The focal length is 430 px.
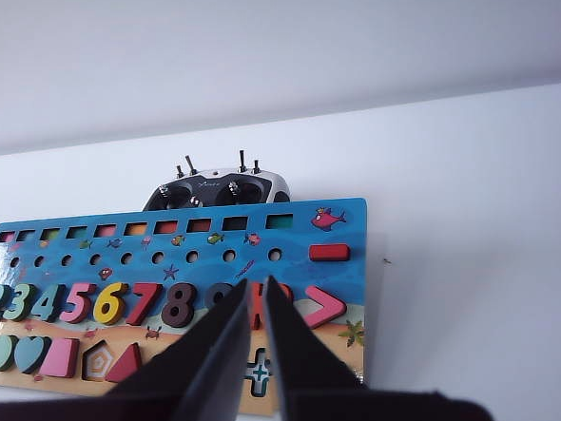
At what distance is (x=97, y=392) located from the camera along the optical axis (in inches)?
14.71

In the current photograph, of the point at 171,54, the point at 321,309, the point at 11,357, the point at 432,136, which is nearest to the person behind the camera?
the point at 321,309

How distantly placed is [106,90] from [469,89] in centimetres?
57.2

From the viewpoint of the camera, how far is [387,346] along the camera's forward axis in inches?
13.56

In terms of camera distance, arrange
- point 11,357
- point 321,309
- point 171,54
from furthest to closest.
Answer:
1. point 171,54
2. point 11,357
3. point 321,309

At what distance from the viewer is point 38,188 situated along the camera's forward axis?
0.699 meters

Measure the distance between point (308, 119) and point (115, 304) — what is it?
38.8 cm

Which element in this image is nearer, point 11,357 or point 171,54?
point 11,357

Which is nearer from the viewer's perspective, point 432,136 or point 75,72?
point 432,136

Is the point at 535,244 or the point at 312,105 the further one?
the point at 312,105

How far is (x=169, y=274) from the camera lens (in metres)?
0.407

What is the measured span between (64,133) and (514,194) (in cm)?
75.6

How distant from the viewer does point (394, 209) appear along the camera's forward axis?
45.7 cm

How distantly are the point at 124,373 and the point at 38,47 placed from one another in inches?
22.73

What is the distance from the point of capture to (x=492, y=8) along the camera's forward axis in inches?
21.16

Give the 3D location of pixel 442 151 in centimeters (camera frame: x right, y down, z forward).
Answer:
(19.0, -6.9, 50.7)

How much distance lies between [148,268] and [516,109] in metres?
0.466

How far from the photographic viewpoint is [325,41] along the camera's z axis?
605mm

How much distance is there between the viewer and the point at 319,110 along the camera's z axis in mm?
686

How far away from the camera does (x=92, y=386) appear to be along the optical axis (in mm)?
378

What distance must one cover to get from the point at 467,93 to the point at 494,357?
0.410 m

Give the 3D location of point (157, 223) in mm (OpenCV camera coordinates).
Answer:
(-127, 14, 446)

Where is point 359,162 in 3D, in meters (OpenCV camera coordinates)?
(0.099, -0.060, 0.536)
